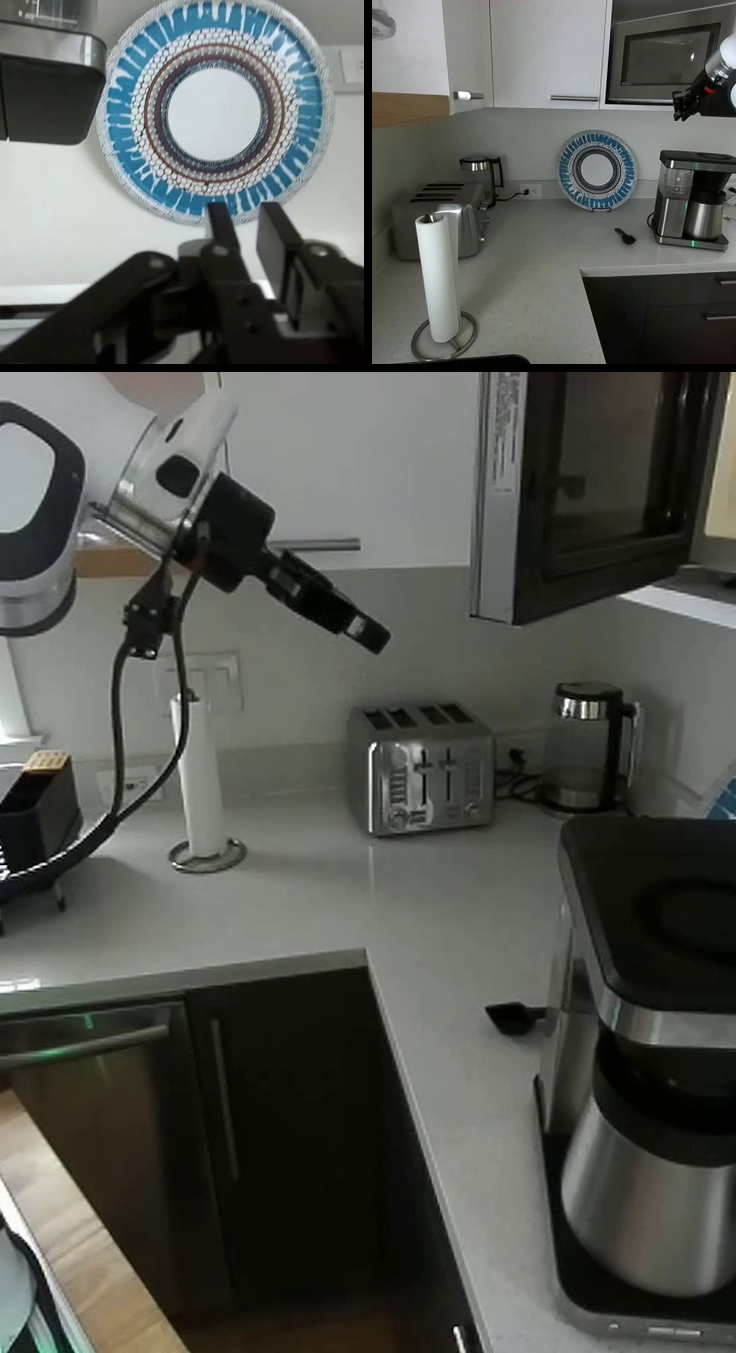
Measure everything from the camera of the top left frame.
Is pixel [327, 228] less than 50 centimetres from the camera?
no

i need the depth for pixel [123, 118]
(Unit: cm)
80.3 centimetres

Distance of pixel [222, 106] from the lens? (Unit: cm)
82.7 centimetres

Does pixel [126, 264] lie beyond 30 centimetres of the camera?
no

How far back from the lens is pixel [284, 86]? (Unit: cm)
80.6 centimetres

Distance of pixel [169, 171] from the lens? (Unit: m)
0.822 metres

